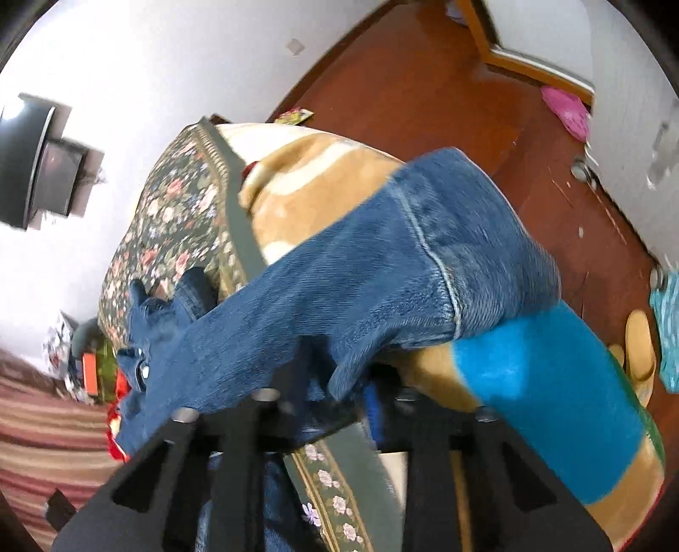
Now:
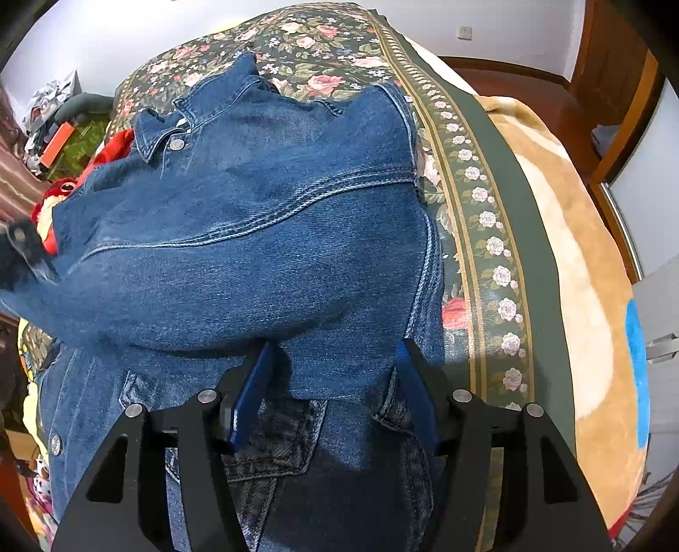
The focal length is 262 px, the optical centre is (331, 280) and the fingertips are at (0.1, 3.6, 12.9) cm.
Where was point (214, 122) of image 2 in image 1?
[151, 346]
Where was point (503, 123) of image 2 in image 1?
[263, 203]
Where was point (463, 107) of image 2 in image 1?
[234, 227]
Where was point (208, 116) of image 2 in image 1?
[146, 344]
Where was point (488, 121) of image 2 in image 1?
[249, 222]
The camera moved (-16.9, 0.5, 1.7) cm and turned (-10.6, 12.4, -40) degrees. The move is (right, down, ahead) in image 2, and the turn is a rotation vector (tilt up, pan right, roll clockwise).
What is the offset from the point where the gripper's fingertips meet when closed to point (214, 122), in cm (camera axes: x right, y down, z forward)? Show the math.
Match in image 1: (151, 346)
Lens distortion: too large to triangulate
Depth ≈ 20.4 cm
Right of the camera ≈ -11.4 cm
Down from the camera ≈ -15.5 cm
Offset = (right, down, depth) - fingertips = (-11.4, -15.5, 20.4) - (0.1, 3.6, 12.9) = (-11.5, -19.1, 7.5) cm
Would closing now pinch that exact spot? no
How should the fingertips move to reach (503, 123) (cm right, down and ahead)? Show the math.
Match in image 1: (263, 203)
Lens distortion: too large to triangulate
Depth ≈ 15.2 cm
Right of the camera ≈ 14.3 cm
Down from the camera ≈ -13.1 cm
Offset = (right, down, depth) - fingertips = (14.3, -13.1, 15.2) - (0.1, 3.6, 12.9) = (14.2, -16.7, 2.3) cm
Would closing now pinch that exact spot? no
